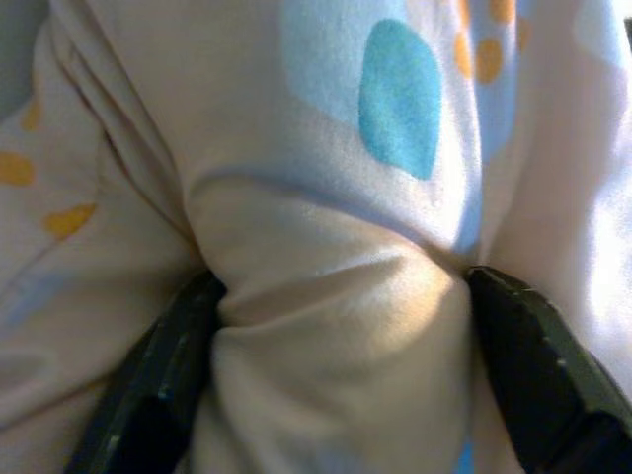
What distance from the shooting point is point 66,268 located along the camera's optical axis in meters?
0.080

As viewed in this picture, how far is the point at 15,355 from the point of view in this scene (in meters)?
0.071

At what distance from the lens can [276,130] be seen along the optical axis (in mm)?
67

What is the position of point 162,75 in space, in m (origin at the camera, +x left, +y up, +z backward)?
(0.029, 0.030, -0.074)

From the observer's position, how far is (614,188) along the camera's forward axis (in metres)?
0.092

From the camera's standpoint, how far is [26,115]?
8.2 cm

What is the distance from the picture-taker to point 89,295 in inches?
3.20

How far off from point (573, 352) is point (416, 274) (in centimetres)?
3.1

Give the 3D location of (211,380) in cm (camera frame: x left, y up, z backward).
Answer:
(2.1, -2.9, -8.0)

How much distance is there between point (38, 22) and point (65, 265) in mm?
50

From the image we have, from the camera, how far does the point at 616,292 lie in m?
0.092

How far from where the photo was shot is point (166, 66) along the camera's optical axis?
2.87 inches

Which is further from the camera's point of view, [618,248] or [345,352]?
[618,248]

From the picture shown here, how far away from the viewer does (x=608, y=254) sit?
9.3 centimetres

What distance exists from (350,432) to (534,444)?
0.113ft

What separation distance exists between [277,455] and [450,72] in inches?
3.17

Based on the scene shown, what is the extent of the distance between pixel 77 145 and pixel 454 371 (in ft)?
0.295

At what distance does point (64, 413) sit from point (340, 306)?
5.2cm

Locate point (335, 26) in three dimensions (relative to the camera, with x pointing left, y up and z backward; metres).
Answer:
(-0.003, 0.034, -0.064)

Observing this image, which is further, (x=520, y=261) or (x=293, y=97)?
(x=520, y=261)

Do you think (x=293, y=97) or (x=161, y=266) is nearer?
(x=293, y=97)
